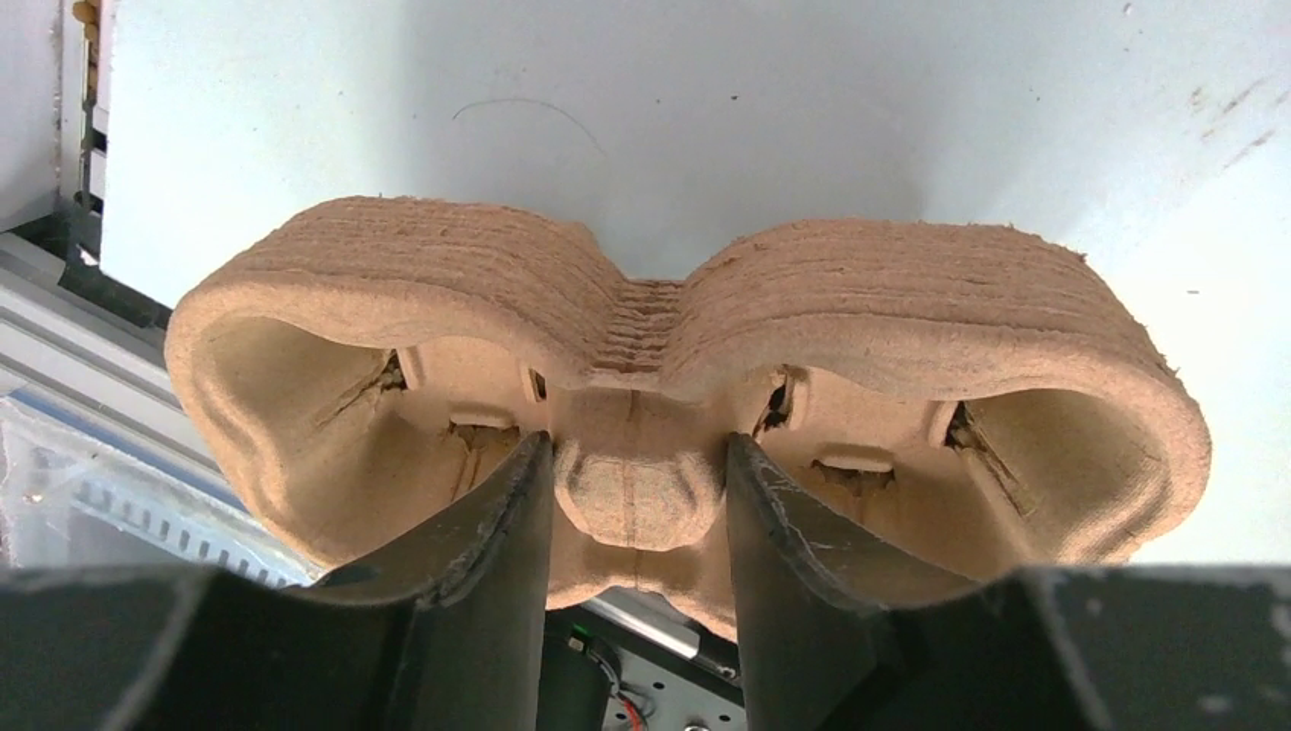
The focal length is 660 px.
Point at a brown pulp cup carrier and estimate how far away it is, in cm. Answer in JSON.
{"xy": [933, 366], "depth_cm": 11.2}
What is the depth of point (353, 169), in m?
0.216
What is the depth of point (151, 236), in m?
0.244
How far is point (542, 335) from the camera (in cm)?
12.6
